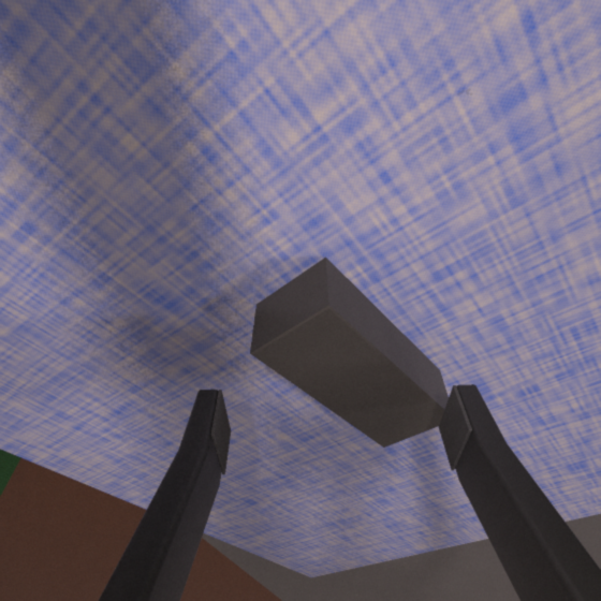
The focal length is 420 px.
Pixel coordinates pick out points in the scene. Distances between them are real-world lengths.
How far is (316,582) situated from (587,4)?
1.453 ft

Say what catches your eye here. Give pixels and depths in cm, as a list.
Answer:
- block [348,355]: 13.4 cm

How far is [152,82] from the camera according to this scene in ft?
0.339

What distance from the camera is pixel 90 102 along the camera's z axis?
10.7cm

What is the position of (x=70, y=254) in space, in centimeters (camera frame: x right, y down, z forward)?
(-7.7, -1.5, 13.8)

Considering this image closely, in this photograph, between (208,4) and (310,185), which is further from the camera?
(310,185)

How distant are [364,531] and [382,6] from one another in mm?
311

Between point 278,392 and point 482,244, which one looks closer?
point 482,244

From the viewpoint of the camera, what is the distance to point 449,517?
281 millimetres

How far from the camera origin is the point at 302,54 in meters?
0.099

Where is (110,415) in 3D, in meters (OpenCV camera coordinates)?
(-0.093, 0.056, 0.202)

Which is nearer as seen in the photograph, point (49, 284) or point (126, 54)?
point (126, 54)

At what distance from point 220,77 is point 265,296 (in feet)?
0.236

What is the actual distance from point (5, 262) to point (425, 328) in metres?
0.151

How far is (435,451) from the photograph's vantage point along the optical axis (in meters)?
0.222

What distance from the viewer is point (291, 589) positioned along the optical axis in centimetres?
40.3

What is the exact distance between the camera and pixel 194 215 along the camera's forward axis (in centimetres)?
12.8

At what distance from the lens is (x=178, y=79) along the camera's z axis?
103 mm
